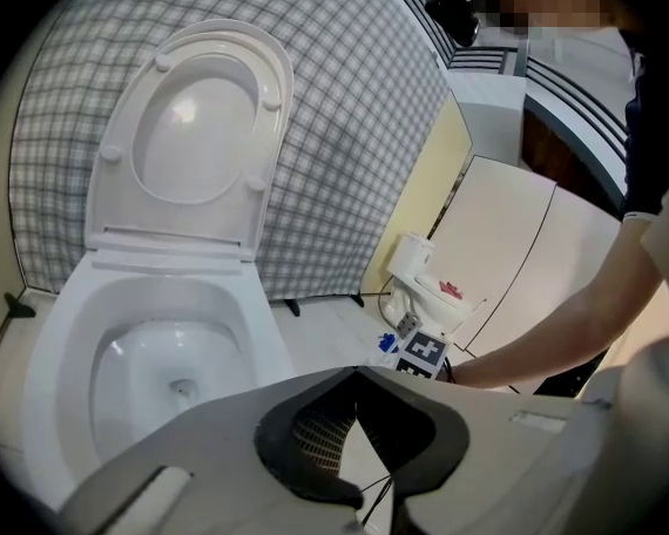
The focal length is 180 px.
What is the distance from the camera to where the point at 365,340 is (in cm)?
97.9

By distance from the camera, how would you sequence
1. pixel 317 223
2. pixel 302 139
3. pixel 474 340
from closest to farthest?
pixel 302 139 → pixel 317 223 → pixel 474 340

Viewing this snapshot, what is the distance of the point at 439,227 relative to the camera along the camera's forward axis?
1593 mm

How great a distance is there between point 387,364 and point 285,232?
80.8cm

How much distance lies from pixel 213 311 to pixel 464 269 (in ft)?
5.941

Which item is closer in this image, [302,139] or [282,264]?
[302,139]

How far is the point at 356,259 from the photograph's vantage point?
3.768 ft

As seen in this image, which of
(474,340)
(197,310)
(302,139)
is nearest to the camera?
(197,310)

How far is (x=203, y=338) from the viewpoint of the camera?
1.090ft

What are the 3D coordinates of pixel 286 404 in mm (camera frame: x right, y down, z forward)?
(-21, 58, 63)

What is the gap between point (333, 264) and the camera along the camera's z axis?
3.431 ft

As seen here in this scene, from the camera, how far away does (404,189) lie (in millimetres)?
1063

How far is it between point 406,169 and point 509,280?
1.272 metres

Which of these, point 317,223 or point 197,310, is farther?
point 317,223

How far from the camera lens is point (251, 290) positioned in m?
0.331

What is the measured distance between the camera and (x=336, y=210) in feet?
2.811

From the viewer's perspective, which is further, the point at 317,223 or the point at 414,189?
the point at 414,189

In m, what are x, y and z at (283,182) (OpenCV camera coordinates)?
(-0.198, -0.327, 0.640)

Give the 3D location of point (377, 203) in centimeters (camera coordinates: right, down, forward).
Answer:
(24.7, -37.7, 99.1)

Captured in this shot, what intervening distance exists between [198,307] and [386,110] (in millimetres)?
1070

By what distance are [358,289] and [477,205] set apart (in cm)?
138.4

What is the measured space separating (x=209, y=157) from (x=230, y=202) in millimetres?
118

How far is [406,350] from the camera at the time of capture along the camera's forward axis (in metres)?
0.232
